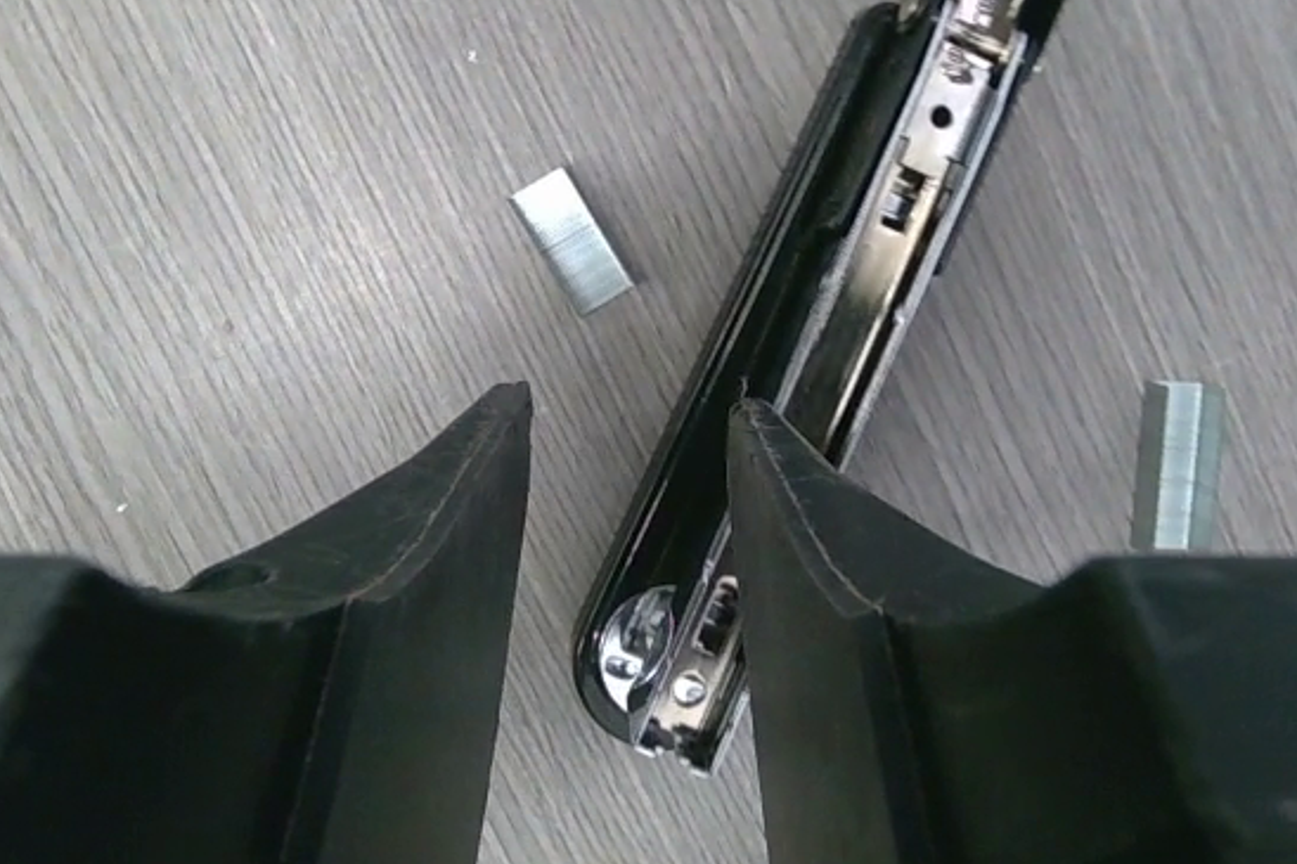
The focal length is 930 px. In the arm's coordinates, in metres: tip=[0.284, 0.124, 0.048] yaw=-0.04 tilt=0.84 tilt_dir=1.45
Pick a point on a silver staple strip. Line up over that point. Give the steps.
Silver staple strip: at (552, 209)
Going straight down, the gripper lands at: (613, 386)
Gap right in the picture ≈ -0.011 m
Gap up in the picture ≈ 0.035 m
Picture right, in the arm's axes = (cos(yaw), sin(yaw)) = (cos(-0.04), sin(-0.04)) = (0.999, -0.040)
Picture up, in the arm's axes = (-sin(yaw), cos(yaw)) = (0.040, 0.999)
Move = gap right × picture right + gap up × picture up = -0.011 × (0.999, -0.040) + 0.035 × (0.040, 0.999) = (-0.010, 0.035) m
New position = tip + move = (0.284, 0.124) + (-0.010, 0.035) = (0.274, 0.159) m
Length of the move = √((-0.010)² + 0.035²) = 0.036 m
Lined up before the move (within 0.02 m)? 0.036 ≥ 0.02, so no
